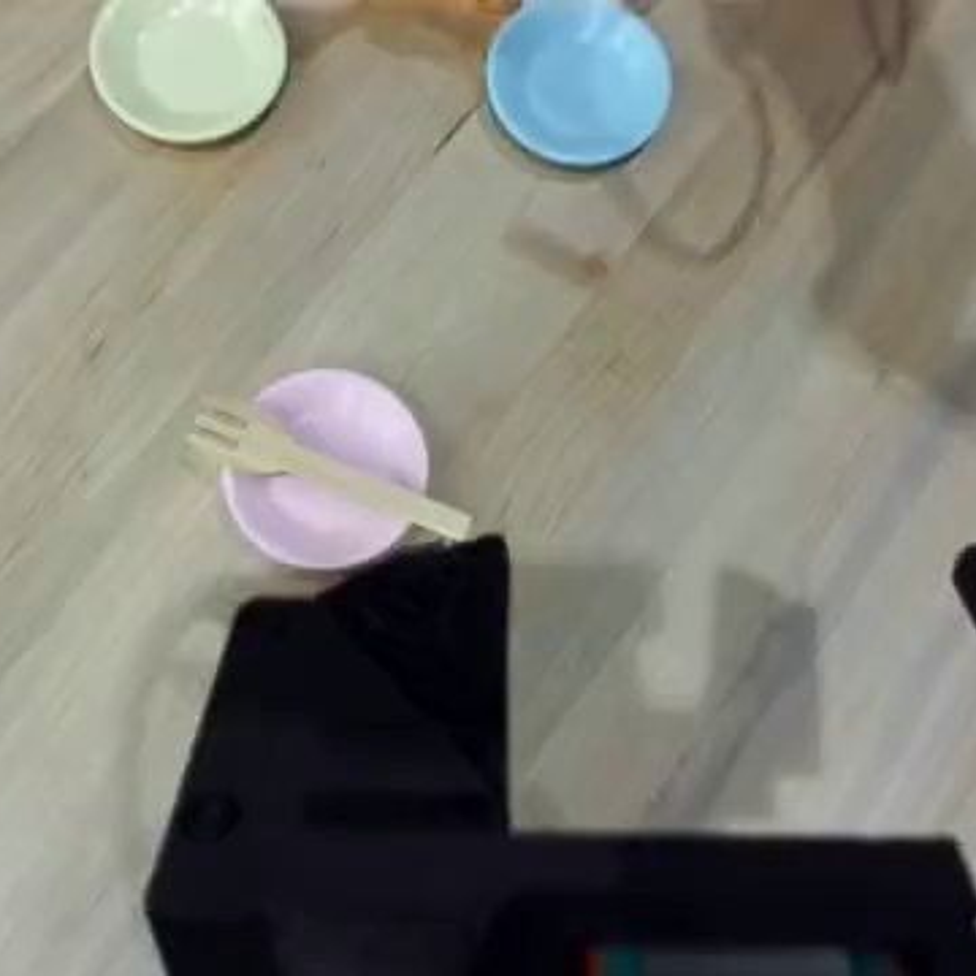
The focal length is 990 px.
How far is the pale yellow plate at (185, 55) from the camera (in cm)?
39.9
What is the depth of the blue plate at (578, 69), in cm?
43.0
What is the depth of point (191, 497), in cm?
38.8
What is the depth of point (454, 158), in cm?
42.1
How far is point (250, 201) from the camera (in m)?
0.410
